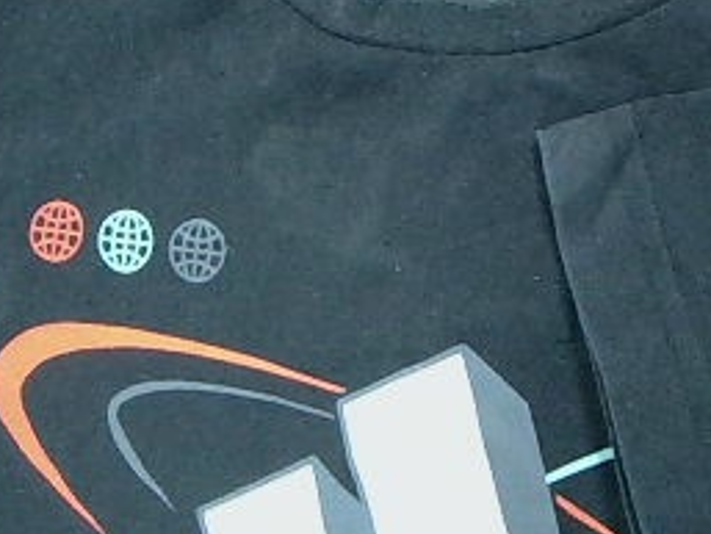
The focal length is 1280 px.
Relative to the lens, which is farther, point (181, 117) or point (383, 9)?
point (181, 117)

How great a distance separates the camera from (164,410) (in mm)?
361

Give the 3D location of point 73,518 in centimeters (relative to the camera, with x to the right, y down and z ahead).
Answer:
(-7.8, 7.0, 37.1)

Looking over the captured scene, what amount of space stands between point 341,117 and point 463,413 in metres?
0.084

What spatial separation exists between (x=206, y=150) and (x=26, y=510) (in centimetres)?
11.4

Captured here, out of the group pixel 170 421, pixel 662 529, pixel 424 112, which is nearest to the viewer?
pixel 662 529

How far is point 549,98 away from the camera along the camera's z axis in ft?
1.050

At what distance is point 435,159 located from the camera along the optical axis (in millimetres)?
331

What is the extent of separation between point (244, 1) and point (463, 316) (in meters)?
0.107

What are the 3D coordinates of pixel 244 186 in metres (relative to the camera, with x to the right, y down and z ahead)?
(-0.030, -0.022, 0.354)

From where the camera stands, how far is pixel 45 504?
1.230 ft

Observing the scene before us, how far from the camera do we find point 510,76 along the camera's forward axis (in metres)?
0.323

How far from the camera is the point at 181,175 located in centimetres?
36.1

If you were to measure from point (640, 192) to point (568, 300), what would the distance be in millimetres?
33

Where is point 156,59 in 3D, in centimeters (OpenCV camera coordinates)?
(-5.7, -5.9, 36.5)

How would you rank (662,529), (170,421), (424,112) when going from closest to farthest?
(662,529) < (424,112) < (170,421)

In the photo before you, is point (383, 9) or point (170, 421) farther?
point (170, 421)

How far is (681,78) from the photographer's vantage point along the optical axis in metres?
0.307

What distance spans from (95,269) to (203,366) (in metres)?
0.044

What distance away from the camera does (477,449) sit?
0.326 metres

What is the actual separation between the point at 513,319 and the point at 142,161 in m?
0.117

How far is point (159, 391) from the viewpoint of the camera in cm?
36.3

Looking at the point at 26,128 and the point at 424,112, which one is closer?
the point at 424,112
